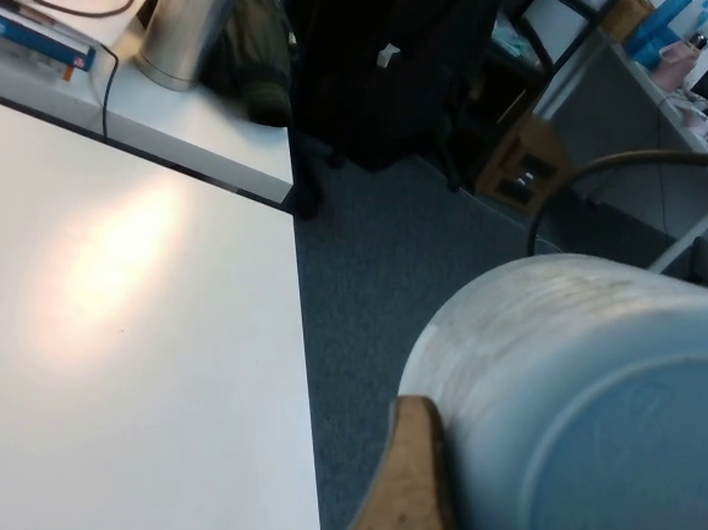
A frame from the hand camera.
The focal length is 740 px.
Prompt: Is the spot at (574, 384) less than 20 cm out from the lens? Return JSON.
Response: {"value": true}

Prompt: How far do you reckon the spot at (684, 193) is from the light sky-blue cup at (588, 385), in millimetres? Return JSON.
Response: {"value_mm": 3228}

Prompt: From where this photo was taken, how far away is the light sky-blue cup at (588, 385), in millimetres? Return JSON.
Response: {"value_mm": 92}

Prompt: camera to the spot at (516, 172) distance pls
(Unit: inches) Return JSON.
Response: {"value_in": 121.8}

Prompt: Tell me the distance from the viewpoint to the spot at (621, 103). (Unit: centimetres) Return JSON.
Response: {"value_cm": 303.7}

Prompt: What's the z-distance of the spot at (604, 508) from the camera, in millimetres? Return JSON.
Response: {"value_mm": 92}

